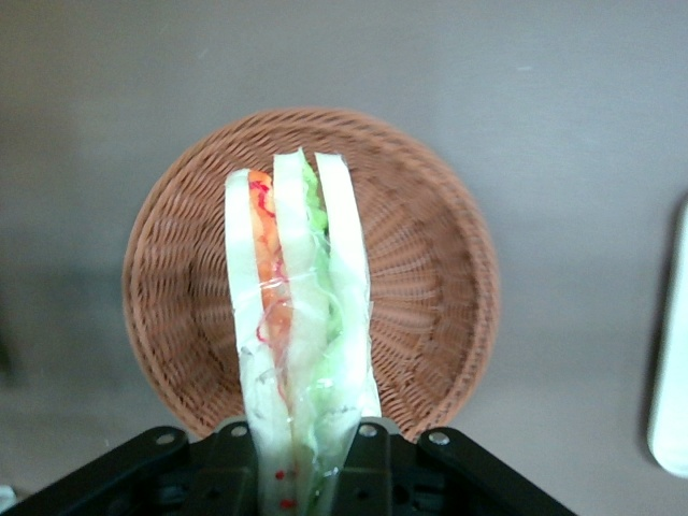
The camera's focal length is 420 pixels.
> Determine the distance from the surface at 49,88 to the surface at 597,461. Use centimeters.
approximately 60 cm
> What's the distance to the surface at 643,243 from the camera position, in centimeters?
approximately 36 cm
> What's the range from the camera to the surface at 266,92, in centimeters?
approximately 35 cm
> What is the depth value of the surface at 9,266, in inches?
approximately 15 in
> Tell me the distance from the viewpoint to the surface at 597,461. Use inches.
approximately 15 in
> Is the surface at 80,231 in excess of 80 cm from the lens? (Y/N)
N
